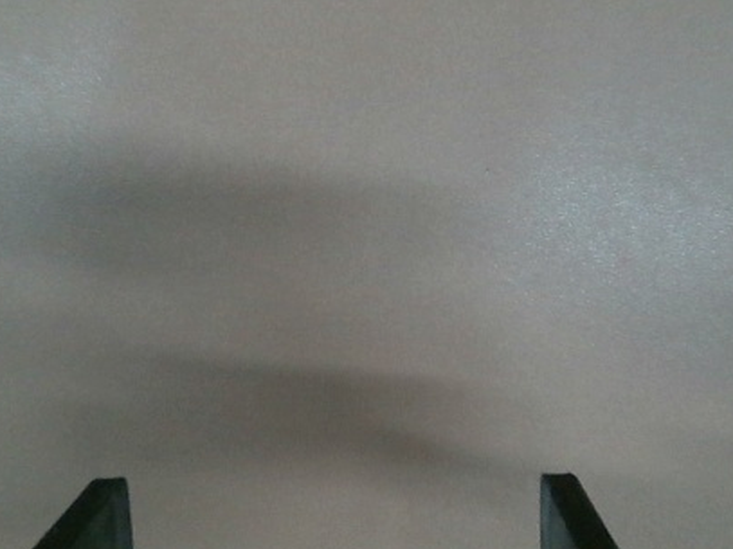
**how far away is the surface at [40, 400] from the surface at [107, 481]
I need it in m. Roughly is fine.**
~0.11 metres.

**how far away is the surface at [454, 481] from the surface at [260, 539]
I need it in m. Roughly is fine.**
~0.07 metres.

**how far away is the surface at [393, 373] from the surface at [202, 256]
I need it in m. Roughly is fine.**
~0.07 metres.

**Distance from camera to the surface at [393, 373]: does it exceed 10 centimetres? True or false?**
True.

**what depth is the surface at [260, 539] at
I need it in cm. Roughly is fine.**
~24 centimetres.

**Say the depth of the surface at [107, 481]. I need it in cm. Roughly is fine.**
~15 centimetres.

